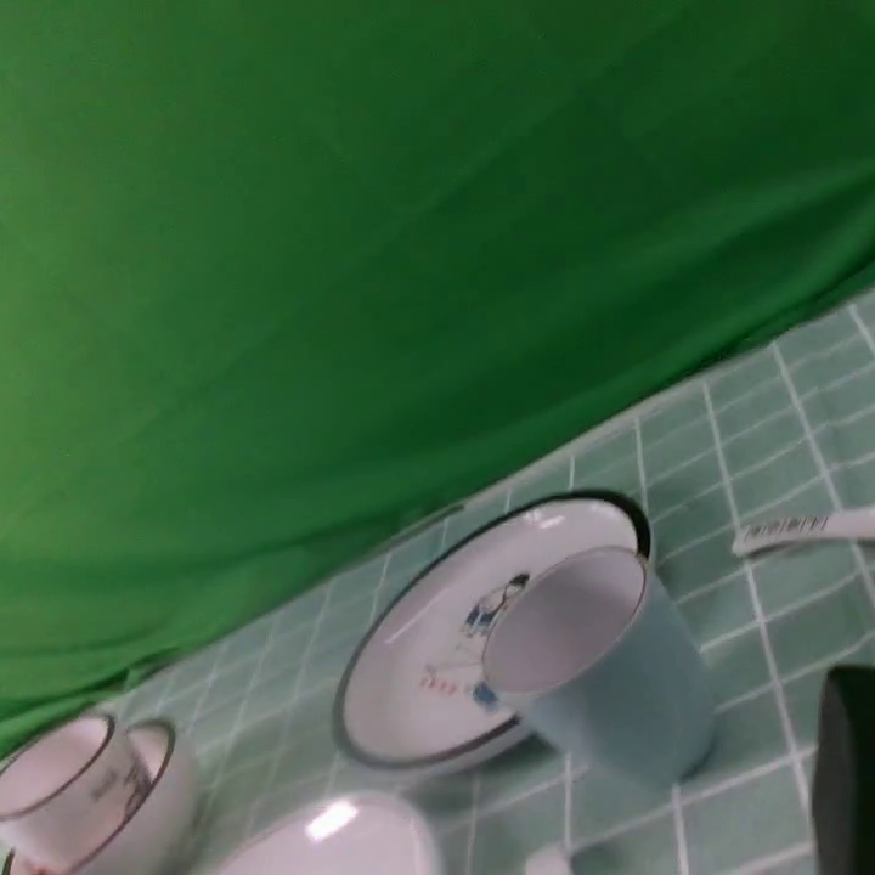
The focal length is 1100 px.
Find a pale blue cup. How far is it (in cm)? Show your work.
Pixel: (602, 712)
Endpoints: (515, 599), (714, 724)
Size in the image = √((714 − 515)² + (724 − 599)²) = 235 px
True size ≈ 8.9 cm
Distance from the camera = focal length × true size ÷ size in the image = 1100 × 8.9 ÷ 235 = 41.7 cm
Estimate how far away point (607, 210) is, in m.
0.66
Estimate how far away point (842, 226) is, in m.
0.66
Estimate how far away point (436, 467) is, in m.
0.73
